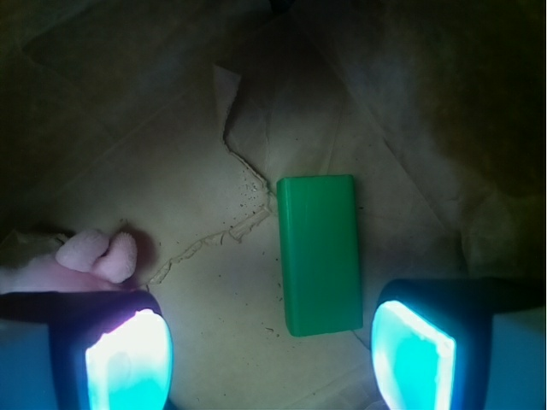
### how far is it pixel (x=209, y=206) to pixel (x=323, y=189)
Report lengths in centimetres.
5.7 cm

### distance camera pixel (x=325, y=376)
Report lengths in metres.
0.135 m

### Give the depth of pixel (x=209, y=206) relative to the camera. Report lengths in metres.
0.140 m

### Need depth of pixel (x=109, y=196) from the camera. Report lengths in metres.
0.143 m

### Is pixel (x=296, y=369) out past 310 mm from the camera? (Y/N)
N

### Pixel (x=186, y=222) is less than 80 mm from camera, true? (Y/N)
N

